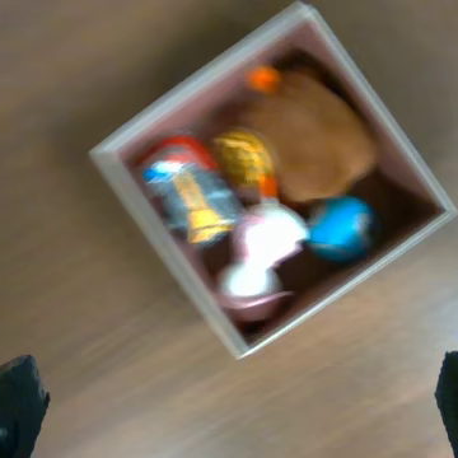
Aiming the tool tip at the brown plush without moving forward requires 5 cm to the right and 0 cm up.
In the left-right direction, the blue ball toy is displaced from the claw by 8 cm to the right.
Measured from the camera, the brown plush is 31 cm away.
